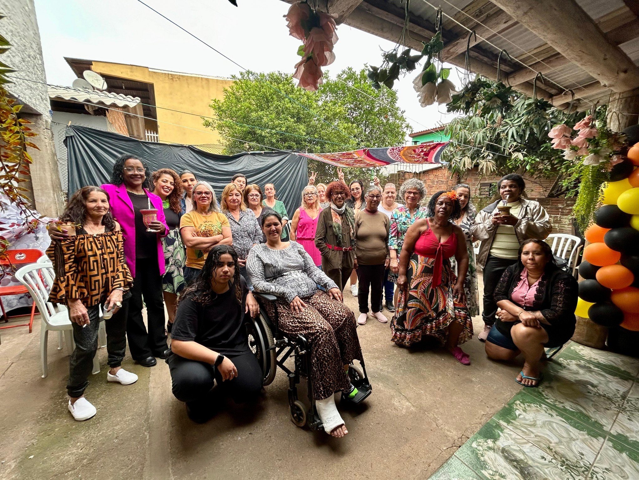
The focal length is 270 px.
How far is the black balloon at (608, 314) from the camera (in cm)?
216.4
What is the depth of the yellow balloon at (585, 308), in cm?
261.7
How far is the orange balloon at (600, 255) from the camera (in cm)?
221.1
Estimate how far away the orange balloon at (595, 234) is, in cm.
239.1
